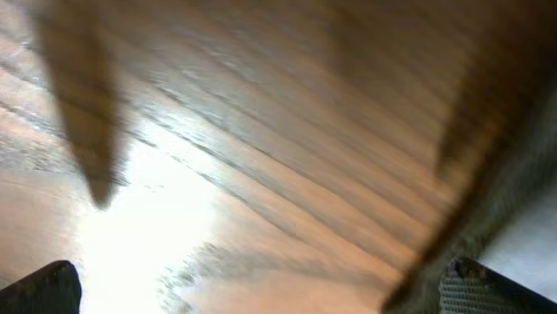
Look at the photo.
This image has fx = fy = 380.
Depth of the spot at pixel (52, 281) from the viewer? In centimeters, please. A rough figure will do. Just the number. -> 8
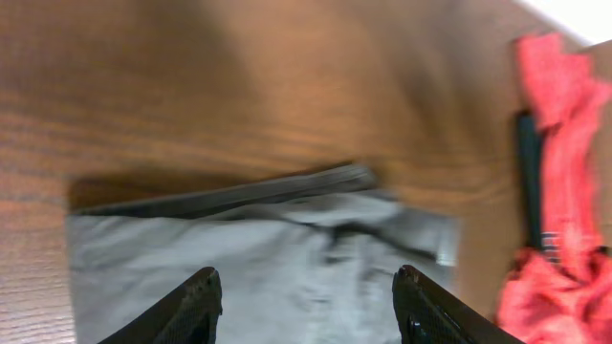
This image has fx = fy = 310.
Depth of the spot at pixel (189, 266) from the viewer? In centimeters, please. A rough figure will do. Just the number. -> 21
